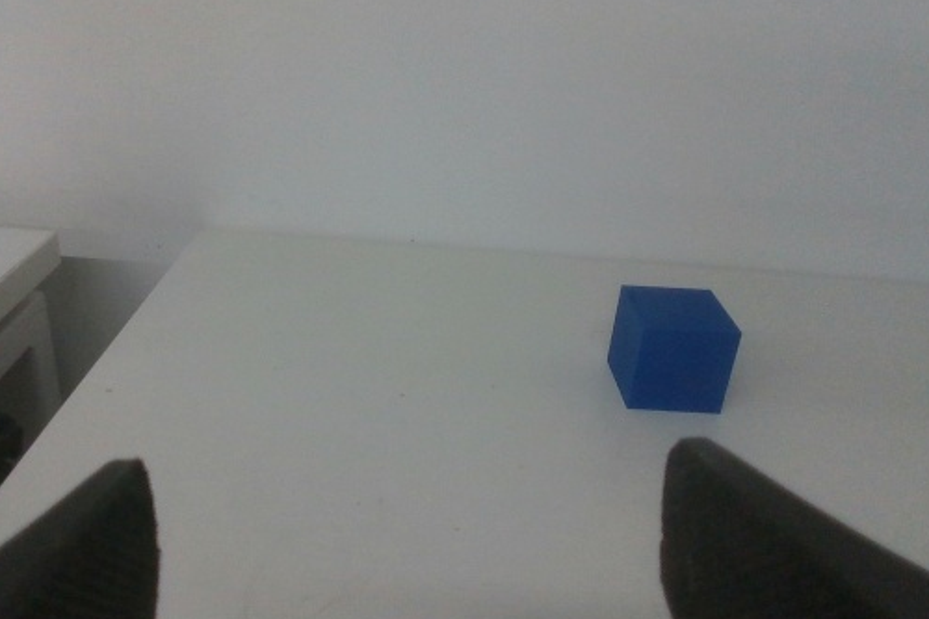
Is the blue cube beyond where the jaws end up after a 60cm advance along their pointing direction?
no
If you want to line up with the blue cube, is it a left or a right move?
right
